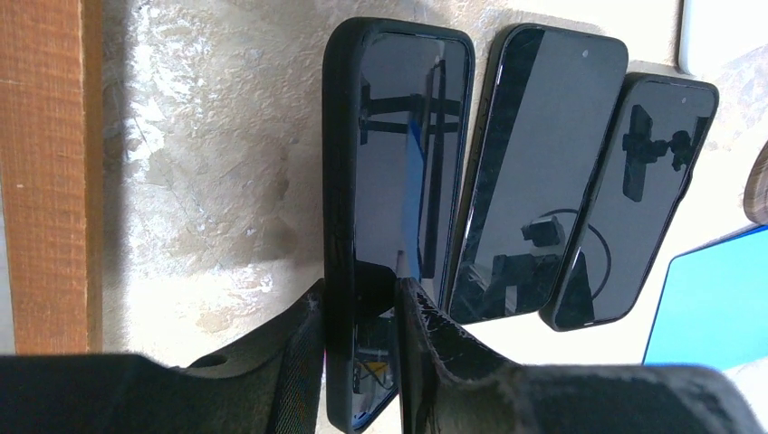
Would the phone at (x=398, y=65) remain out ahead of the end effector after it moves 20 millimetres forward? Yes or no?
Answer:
yes
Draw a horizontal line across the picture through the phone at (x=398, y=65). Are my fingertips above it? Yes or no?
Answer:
no
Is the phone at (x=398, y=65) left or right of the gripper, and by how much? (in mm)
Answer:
right by 11 millimetres
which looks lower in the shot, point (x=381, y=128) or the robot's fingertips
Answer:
the robot's fingertips
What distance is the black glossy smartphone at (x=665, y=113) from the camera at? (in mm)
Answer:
~198 millimetres
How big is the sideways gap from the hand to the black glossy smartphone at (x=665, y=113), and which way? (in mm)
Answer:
right by 149 millimetres
